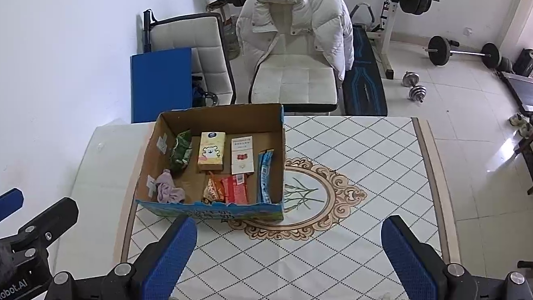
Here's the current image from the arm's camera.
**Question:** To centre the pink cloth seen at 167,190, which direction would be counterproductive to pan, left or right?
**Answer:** right

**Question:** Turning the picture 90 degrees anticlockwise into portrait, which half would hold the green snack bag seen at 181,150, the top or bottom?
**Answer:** bottom

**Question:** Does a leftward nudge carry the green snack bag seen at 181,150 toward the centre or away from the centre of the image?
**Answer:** away from the centre

